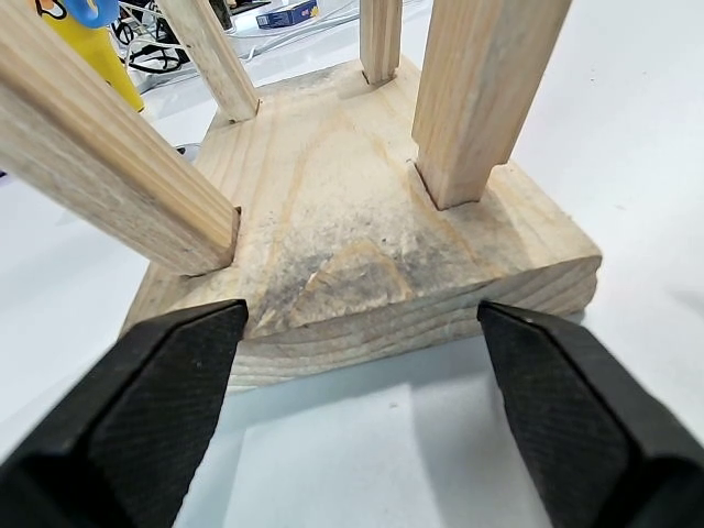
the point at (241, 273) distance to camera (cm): 11.1
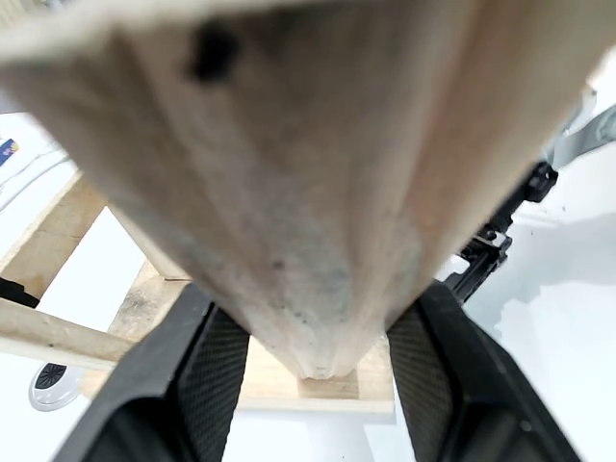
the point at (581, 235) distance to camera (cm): 28.8
